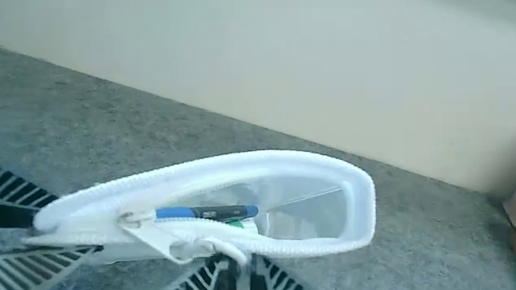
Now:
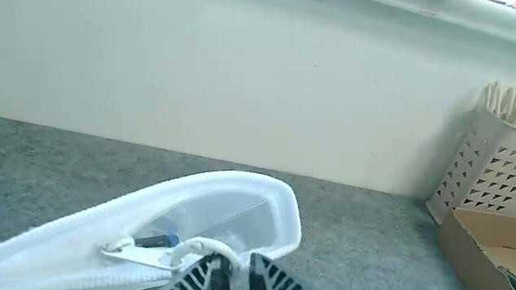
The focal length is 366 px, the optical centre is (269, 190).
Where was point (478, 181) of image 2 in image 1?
out of view
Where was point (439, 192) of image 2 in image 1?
out of view
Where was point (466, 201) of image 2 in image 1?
out of view
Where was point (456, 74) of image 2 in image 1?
out of view
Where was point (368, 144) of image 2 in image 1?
[446, 131]
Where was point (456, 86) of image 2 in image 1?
out of view
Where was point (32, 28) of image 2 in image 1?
out of view
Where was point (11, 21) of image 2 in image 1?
out of view
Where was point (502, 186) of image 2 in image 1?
out of view
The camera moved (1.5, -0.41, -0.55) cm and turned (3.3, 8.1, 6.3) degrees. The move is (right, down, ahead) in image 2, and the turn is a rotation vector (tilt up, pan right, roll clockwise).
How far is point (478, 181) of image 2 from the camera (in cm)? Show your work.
Match in image 1: out of view, so can't triangulate
Estimated depth ≈ 53.8 cm
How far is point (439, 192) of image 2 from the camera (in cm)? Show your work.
Match in image 1: out of view, so can't triangulate
Estimated depth ≈ 62.2 cm
